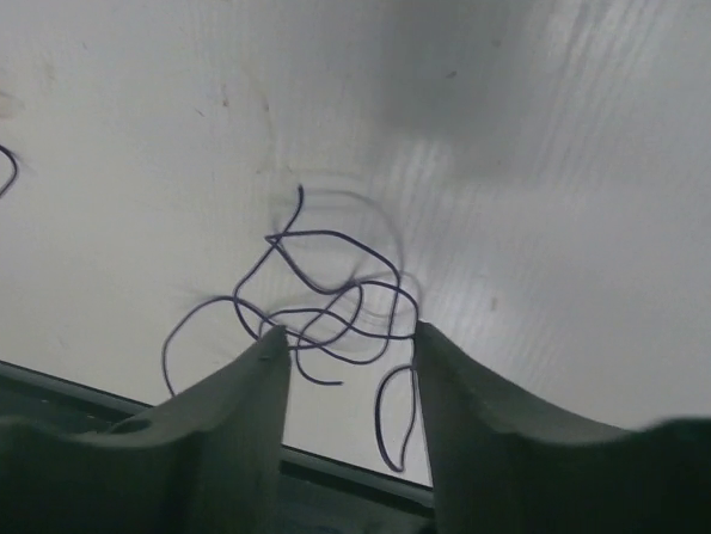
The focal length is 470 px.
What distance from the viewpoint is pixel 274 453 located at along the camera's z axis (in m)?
0.117

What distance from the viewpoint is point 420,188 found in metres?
0.187

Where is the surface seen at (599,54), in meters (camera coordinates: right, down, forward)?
(0.077, -0.067, 0.146)

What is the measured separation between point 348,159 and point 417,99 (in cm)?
3.6

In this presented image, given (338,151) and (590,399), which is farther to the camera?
(590,399)

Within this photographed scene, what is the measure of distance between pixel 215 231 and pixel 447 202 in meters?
0.110

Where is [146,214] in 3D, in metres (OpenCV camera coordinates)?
(-0.102, -0.025, 0.226)

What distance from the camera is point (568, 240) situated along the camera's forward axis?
0.185 m

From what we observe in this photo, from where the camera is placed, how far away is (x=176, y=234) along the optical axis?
0.230 m

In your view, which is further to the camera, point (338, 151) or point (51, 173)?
point (51, 173)

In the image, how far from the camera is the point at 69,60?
18.8 cm

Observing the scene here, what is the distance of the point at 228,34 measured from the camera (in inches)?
6.63

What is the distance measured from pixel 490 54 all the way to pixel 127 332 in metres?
0.252

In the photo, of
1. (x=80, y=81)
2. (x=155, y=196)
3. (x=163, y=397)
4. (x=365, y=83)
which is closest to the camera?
(x=365, y=83)

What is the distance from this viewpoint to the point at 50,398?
0.357m

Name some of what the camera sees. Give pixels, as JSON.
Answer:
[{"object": "single purple strand", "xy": [331, 302]}]

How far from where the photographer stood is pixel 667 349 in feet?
0.672

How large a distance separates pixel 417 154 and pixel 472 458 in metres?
0.126
